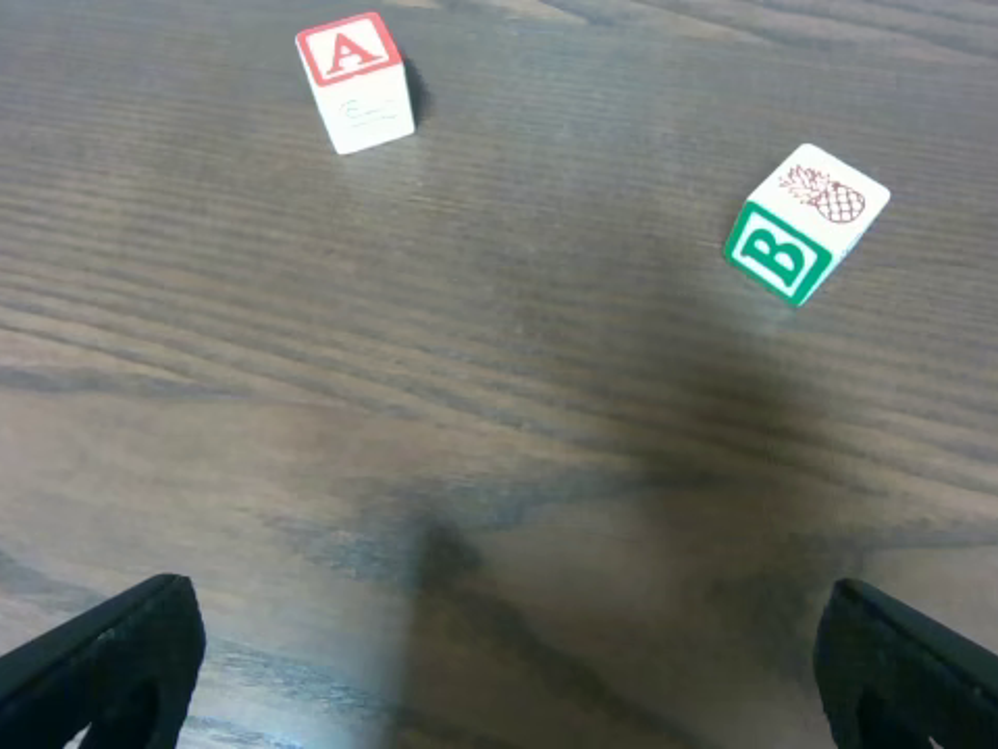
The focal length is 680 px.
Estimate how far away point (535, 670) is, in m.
0.170
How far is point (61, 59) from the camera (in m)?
0.272
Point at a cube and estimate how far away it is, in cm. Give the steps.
Pixel: (813, 207)
Opposite edges: (759, 187), (846, 254)
Apparent size = √((846 − 759)² + (254 − 187)²) = 110 px
True size ≈ 3.1 cm
Depth = focal length × true size ÷ apparent size = 680 × 3.1 ÷ 110 = 19.2 cm
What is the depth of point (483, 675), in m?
0.170
